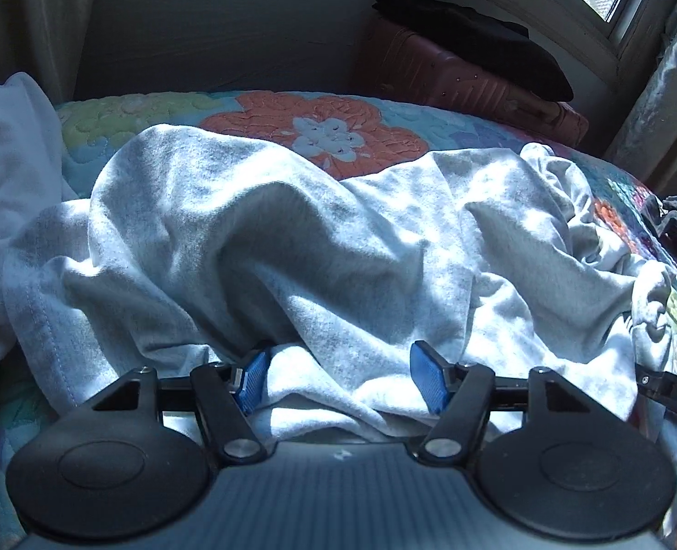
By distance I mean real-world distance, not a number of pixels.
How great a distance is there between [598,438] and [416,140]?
292mm

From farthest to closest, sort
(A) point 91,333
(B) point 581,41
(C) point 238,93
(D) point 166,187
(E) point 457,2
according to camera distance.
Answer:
1. (B) point 581,41
2. (E) point 457,2
3. (C) point 238,93
4. (D) point 166,187
5. (A) point 91,333

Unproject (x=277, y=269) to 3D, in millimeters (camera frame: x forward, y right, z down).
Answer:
(143, -26, -3)

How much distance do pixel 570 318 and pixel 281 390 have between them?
0.671 ft

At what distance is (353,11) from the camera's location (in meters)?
0.494

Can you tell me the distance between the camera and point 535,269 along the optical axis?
197mm

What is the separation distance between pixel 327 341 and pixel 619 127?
1.247 meters

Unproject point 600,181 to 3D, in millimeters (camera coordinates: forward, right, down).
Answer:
(432, 438, -154)

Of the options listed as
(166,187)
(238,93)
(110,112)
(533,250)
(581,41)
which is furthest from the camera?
(581,41)

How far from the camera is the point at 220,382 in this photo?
0.295ft

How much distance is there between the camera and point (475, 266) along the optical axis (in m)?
0.191

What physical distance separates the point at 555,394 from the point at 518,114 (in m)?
0.501

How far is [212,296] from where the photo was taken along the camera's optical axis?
5.33 inches

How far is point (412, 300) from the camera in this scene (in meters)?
0.161

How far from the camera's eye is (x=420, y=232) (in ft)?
0.654

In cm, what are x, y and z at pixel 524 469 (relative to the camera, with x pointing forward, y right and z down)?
(5.0, 3.5, 3.7)

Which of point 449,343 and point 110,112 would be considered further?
point 110,112

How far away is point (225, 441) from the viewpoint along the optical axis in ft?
0.211

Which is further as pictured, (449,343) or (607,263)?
(607,263)

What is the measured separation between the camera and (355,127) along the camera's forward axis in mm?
281

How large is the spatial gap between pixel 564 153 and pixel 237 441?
56.9 cm

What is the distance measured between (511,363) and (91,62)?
2.276 ft

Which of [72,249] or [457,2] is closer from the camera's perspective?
[72,249]
